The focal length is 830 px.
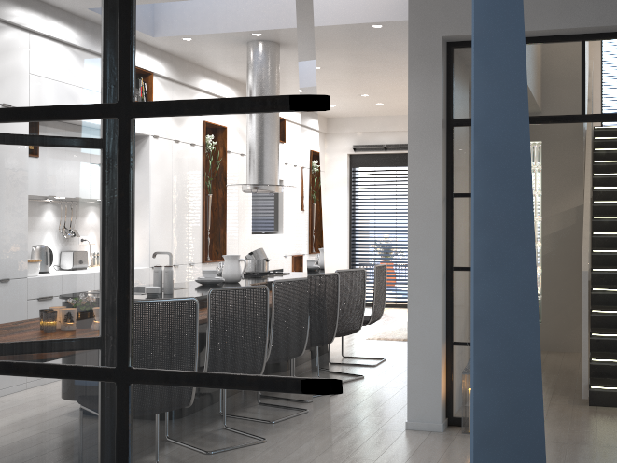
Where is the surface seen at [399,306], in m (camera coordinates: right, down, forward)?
(1.58, 1.31, 14.41)

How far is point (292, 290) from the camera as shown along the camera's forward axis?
151 cm

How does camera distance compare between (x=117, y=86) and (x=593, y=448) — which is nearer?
(x=117, y=86)

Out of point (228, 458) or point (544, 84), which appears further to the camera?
point (544, 84)

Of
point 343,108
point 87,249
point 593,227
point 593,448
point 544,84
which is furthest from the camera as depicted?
point 343,108

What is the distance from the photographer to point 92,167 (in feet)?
5.42

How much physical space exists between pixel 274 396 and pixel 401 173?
13.1m

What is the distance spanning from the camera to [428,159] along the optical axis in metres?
5.64

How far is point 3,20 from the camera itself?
67.9 inches

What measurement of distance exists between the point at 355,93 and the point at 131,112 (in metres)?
10.6

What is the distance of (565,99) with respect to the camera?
5.51m

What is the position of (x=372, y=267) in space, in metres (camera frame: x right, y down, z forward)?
(1.16, 0.64, 14.82)

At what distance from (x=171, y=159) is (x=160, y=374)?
0.41 meters

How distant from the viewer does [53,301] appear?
1.68 m

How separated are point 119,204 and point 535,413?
0.88 m

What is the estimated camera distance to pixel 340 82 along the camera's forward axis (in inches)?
437

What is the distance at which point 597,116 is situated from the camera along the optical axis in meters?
5.43

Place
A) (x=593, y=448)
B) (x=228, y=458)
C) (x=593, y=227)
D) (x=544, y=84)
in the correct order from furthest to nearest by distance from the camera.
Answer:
1. (x=593, y=227)
2. (x=544, y=84)
3. (x=593, y=448)
4. (x=228, y=458)

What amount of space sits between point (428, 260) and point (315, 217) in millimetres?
4219

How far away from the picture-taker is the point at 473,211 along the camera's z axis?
1514mm

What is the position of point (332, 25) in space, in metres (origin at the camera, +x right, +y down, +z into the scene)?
(0.24, -1.99, 7.98)

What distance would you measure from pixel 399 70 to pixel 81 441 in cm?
900

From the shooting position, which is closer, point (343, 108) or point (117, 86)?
point (117, 86)
